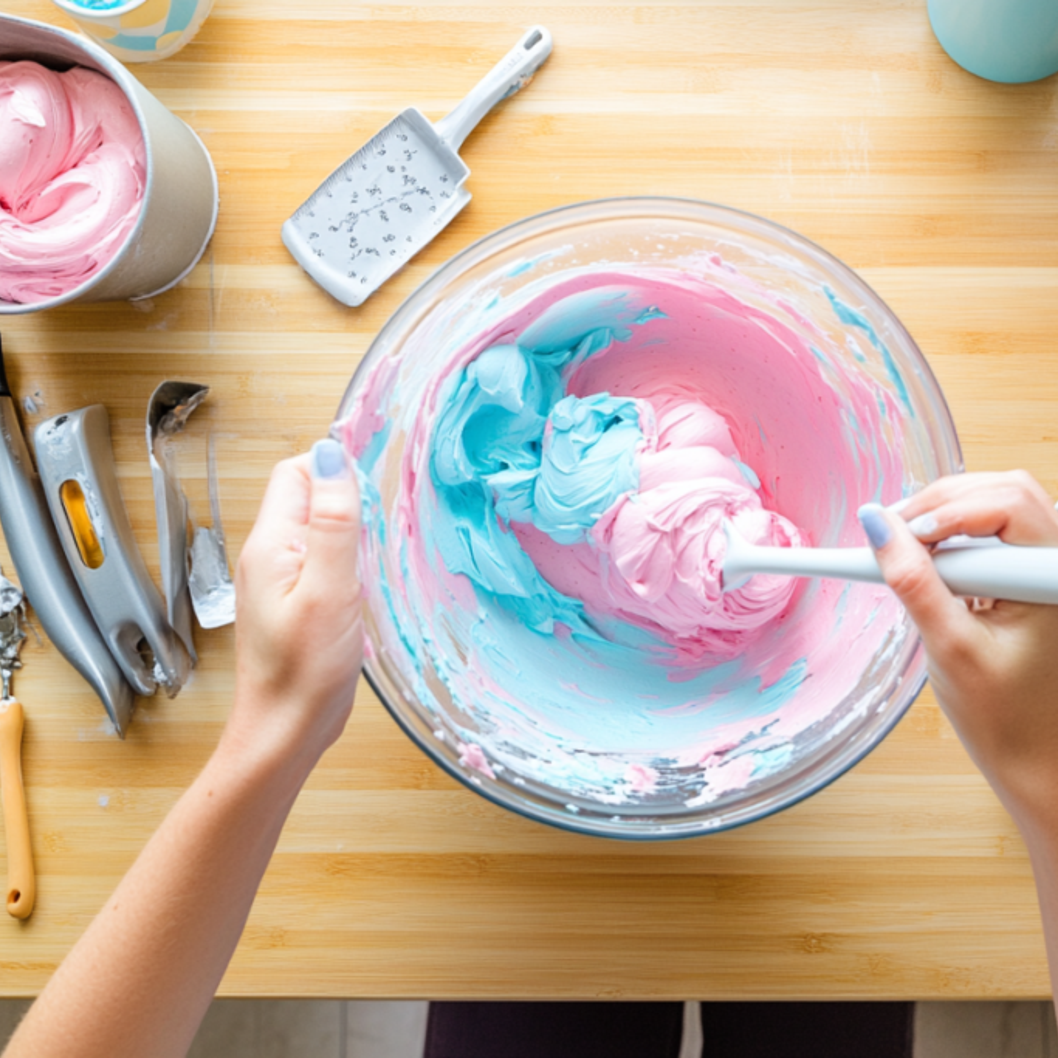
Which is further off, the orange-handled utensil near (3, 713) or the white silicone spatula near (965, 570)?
the orange-handled utensil
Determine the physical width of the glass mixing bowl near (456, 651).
0.277 meters
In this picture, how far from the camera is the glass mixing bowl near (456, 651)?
0.588 meters
